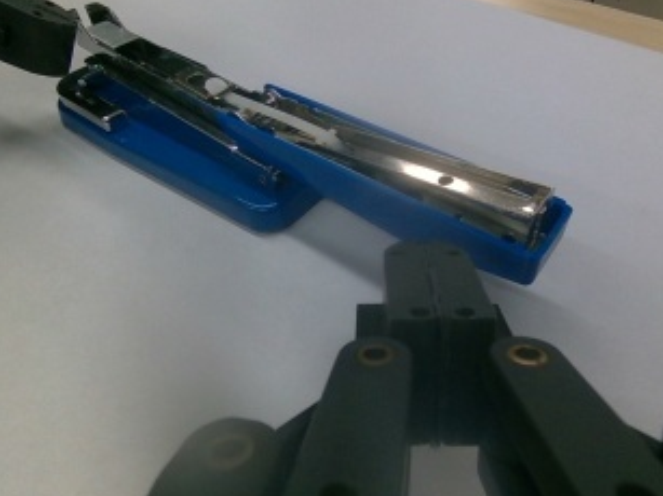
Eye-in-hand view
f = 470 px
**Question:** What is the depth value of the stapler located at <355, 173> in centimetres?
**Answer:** 13.2

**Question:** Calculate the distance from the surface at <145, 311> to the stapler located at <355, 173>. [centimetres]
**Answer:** 7.5

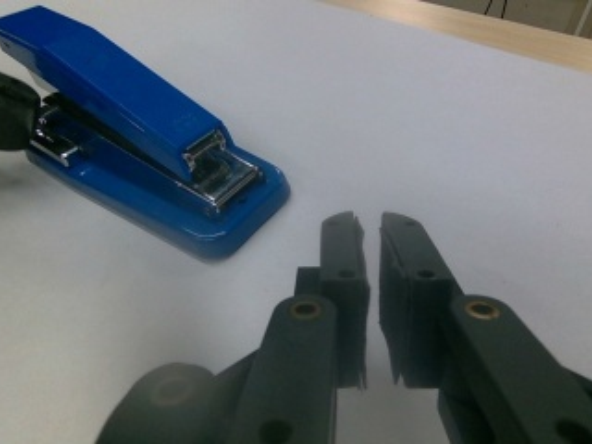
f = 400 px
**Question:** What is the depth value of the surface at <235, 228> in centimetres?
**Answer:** 15.2

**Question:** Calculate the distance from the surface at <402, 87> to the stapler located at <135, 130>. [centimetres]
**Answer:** 14.5

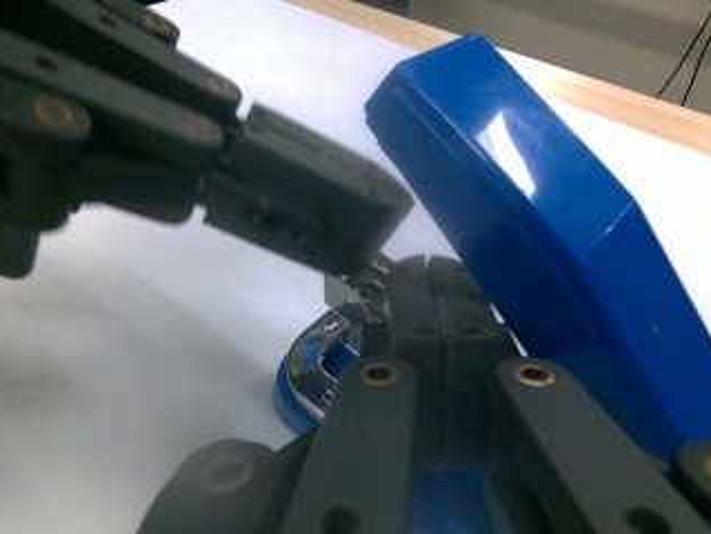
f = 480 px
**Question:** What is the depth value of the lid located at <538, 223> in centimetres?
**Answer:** 6.6

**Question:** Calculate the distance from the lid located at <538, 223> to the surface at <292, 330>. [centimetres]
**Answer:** 10.6

